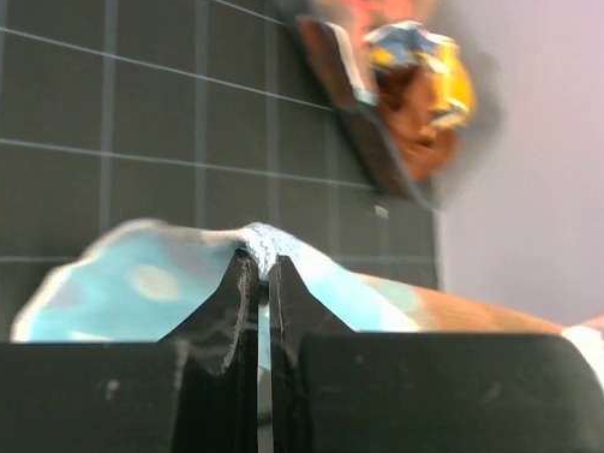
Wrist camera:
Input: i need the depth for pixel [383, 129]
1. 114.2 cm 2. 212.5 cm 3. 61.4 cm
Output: 3
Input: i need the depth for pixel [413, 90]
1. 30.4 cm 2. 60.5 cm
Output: 2
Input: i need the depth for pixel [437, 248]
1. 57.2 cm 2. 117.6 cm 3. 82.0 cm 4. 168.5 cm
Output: 3
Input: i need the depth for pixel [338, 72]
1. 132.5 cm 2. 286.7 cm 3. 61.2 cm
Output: 3
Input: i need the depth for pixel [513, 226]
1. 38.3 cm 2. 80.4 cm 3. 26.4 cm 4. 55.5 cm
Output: 2
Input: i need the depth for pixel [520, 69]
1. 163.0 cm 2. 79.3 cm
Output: 2
